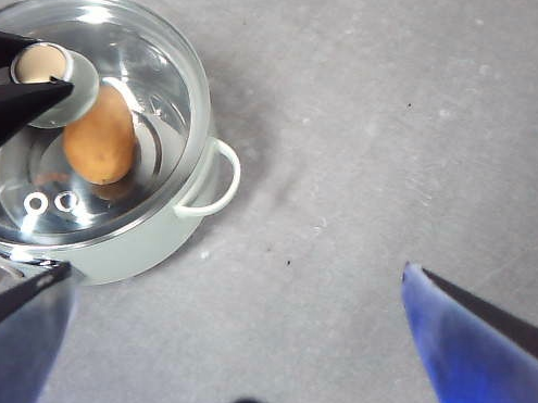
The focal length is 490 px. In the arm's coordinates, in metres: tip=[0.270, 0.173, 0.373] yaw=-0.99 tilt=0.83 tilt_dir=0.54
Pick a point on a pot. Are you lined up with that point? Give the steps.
Pot: pixel (146, 248)
Spot straight below the gripper: (217, 379)
Gap right in the picture ≈ -0.066 m
Gap up in the picture ≈ 0.097 m
Picture right, in the arm's axes = (cos(yaw), sin(yaw)) = (cos(-0.99), sin(-0.99)) = (0.549, -0.836)
Picture up, in the arm's axes = (-sin(yaw), cos(yaw)) = (0.836, 0.549)
Move = gap right · picture right + gap up · picture up = -0.066 · (0.549, -0.836) + 0.097 · (0.836, 0.549) = (0.045, 0.108) m
New position = tip + move = (0.270, 0.173) + (0.045, 0.108) = (0.315, 0.281) m
Distance to move = √(0.045² + 0.108²) = 0.117 m
Lined up (within 0.02 m)? 0.117 ≥ 0.02, so no
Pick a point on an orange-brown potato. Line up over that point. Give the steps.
Orange-brown potato: pixel (99, 134)
Spot straight below the gripper: (217, 379)
Gap right in the picture ≈ -0.113 m
Gap up in the picture ≈ 0.192 m
Picture right, in the arm's axes = (cos(yaw), sin(yaw)) = (cos(-0.99), sin(-0.99)) = (0.549, -0.836)
Picture up, in the arm's axes = (-sin(yaw), cos(yaw)) = (0.836, 0.549)
Move = gap right · picture right + gap up · picture up = -0.113 · (0.549, -0.836) + 0.192 · (0.836, 0.549) = (0.098, 0.200) m
New position = tip + move = (0.270, 0.173) + (0.098, 0.200) = (0.368, 0.373) m
Distance to move = √(0.098² + 0.200²) = 0.223 m
Lined up to begin with (within 0.02 m)? 0.223 ≥ 0.02, so no
